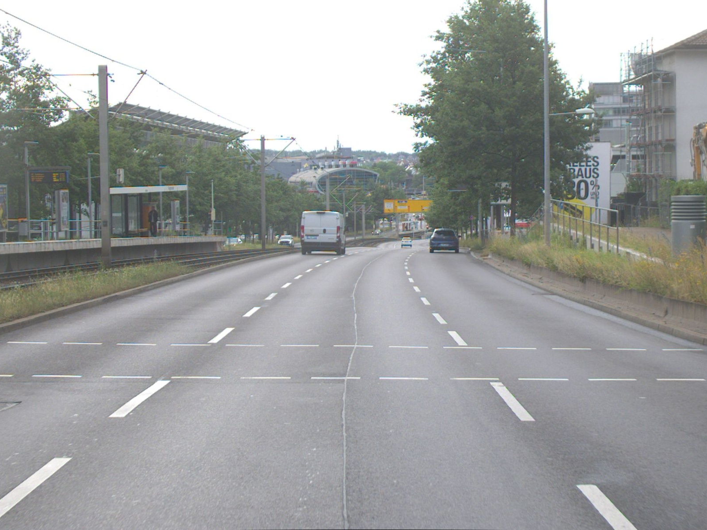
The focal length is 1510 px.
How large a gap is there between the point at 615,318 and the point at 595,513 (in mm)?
17965

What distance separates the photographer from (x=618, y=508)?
329 inches

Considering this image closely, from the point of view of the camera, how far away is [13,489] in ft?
29.0

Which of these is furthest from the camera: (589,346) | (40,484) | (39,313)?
(39,313)

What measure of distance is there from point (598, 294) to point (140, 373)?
18.3 metres

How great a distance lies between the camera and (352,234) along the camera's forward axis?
76465 millimetres

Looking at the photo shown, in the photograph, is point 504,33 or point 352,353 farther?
point 504,33

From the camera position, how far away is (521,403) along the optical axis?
13.3 m

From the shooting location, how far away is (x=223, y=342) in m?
19.9

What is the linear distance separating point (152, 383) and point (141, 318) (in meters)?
9.72

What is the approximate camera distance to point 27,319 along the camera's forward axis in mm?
22381

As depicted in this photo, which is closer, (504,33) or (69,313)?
(69,313)

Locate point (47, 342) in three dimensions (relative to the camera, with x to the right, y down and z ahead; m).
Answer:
(-3.95, 1.00, 19.59)

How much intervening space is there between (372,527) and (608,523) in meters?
1.25

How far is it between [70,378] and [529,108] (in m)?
55.4

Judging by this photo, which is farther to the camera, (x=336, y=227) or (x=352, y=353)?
(x=336, y=227)

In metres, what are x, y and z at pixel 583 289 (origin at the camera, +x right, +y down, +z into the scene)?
(5.19, 0.55, 34.07)

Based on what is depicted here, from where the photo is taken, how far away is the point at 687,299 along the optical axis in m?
24.5

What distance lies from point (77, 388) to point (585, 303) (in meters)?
17.9

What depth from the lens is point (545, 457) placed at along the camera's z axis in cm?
1011

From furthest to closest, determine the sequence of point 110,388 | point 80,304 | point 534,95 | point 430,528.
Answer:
point 534,95 → point 80,304 → point 110,388 → point 430,528

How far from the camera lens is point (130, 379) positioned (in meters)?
15.3

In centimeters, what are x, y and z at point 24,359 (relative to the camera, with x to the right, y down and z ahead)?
(-370, 105, 1706)
